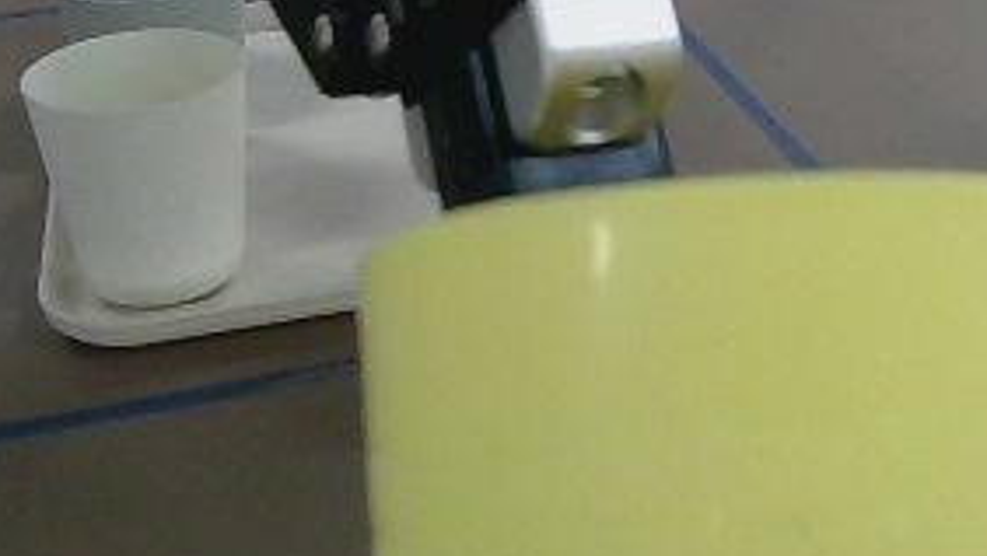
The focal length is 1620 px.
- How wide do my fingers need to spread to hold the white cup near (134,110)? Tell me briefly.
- Probably around 65 millimeters.
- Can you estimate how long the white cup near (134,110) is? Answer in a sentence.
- That's around 101 millimeters.
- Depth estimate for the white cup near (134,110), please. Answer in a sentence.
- The camera is 542 millimeters from the white cup near (134,110).
